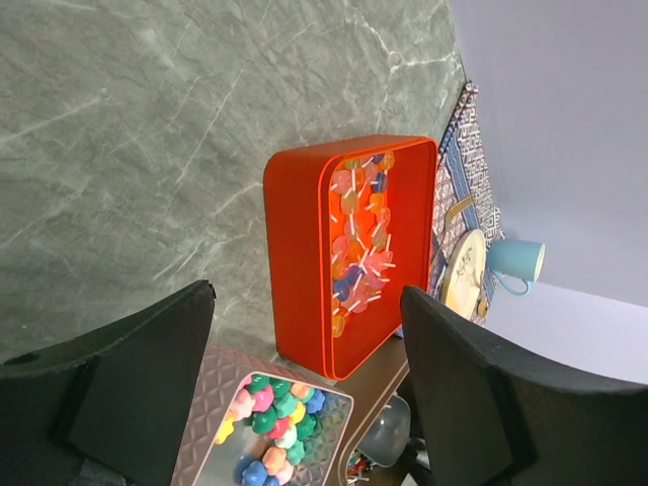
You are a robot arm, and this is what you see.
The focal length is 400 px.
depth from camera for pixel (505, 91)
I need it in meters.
0.585 meters
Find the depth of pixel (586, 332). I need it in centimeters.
92.6 centimeters
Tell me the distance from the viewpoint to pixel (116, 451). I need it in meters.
0.082 meters
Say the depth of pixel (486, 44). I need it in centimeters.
52.8 centimeters
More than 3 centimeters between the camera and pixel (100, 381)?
Yes
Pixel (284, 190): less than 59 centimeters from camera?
Yes
